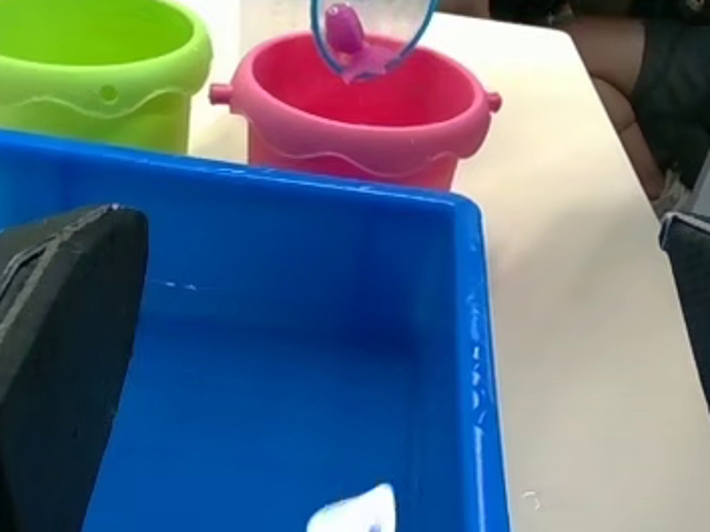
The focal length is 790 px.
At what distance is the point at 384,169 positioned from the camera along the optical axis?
31.8 cm

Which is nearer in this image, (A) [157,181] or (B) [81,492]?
(B) [81,492]

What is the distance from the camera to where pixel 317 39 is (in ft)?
1.183

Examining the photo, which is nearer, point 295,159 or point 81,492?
point 81,492

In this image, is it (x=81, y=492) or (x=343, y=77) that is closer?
(x=81, y=492)

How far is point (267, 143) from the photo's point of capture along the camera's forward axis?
0.336 m

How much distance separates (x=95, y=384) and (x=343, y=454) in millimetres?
205

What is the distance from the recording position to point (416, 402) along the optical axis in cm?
29.0

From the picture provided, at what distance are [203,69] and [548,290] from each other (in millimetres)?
195

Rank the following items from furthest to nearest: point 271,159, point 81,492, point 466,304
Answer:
point 271,159, point 466,304, point 81,492

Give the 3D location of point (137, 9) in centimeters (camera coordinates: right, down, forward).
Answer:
(-11.0, -12.9, 39.1)

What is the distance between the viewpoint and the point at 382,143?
315 mm

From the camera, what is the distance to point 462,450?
203mm

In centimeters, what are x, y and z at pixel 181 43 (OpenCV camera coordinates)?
(-8.4, -10.7, 37.6)

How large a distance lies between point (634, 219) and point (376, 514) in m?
0.267

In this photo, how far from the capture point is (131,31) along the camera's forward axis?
39.8 centimetres

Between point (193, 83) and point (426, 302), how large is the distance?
141 mm

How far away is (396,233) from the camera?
29.8cm

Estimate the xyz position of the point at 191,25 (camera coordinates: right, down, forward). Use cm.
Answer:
(-7.7, -11.2, 36.3)

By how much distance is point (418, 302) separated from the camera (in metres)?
0.308

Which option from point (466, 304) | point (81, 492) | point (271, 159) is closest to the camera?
point (81, 492)

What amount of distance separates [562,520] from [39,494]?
0.246 m

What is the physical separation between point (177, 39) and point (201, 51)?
3.8 cm
